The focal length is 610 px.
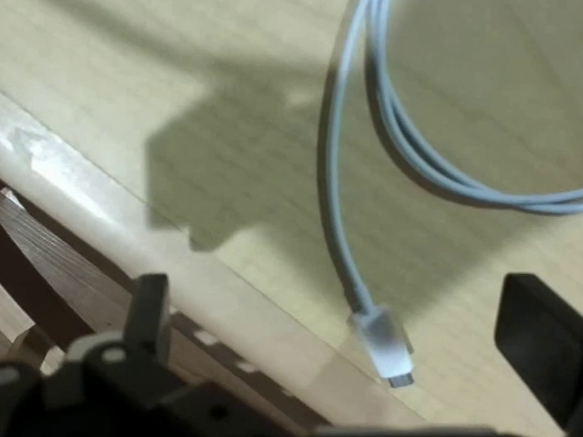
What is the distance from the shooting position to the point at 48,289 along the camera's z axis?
44.5 cm

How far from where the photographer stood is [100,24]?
6.78 inches

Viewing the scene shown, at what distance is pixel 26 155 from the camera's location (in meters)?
0.18

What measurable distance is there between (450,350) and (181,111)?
12.4cm

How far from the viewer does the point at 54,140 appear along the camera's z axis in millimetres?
178

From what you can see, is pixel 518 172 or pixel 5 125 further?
pixel 518 172

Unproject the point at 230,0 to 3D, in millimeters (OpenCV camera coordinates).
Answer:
(-18, -63, 177)

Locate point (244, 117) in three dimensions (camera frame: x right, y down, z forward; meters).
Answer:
(-0.014, -0.031, 0.187)

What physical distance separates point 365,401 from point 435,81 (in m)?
0.11

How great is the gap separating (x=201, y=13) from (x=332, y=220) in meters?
0.07

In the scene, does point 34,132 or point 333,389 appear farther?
point 333,389

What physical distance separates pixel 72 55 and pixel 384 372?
0.14m

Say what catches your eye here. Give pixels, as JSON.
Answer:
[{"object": "coiled white cable", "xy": [569, 204]}]

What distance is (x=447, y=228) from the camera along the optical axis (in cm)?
20.8

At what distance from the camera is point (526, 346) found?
153 millimetres

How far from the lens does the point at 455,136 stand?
200mm

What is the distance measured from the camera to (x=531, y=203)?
0.684 feet
